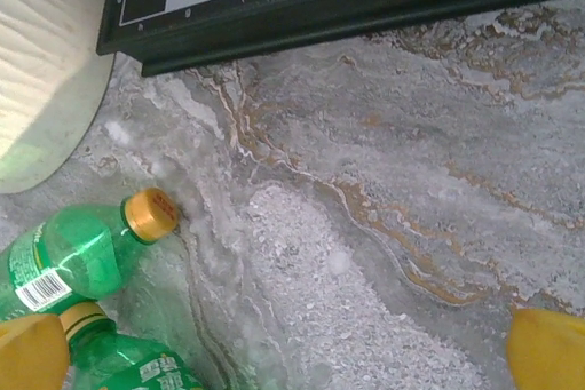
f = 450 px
The horizontal offset in the image from the tool tip to the green bottle at (79,256) is 117 millimetres to the left.
Ignoring sideways offset, the green bottle at (79,256) is ahead of the fingertips along the tool axis by 139 millimetres.
